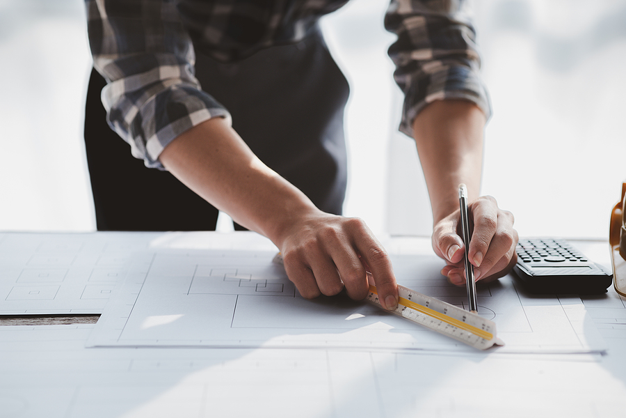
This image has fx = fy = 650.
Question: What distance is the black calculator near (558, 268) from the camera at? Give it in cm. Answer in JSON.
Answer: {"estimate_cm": 74.6}

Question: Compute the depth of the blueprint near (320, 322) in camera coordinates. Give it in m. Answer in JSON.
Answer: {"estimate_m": 0.668}

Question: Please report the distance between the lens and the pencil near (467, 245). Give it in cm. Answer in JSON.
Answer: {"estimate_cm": 70.9}

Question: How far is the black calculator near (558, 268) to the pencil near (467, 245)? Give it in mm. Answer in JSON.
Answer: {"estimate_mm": 123}

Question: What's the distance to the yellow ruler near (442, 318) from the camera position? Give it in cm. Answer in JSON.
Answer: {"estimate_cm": 65.9}

